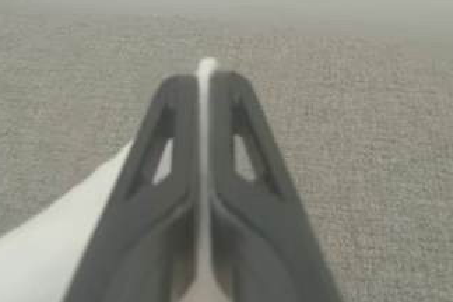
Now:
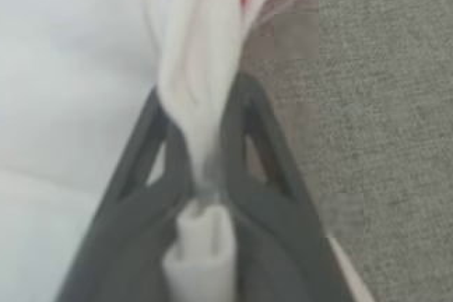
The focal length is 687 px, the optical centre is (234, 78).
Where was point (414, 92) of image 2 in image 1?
out of view
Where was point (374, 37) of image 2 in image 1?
out of view
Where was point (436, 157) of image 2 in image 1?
out of view
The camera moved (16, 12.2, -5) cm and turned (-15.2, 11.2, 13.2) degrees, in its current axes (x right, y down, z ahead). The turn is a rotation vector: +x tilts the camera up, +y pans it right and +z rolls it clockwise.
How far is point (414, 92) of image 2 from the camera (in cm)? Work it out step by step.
Match in image 1: out of view, so can't triangulate
Estimated depth ~ 17.4 cm
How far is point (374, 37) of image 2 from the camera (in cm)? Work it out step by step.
Match in image 1: out of view, so can't triangulate
Estimated depth ~ 18.3 cm
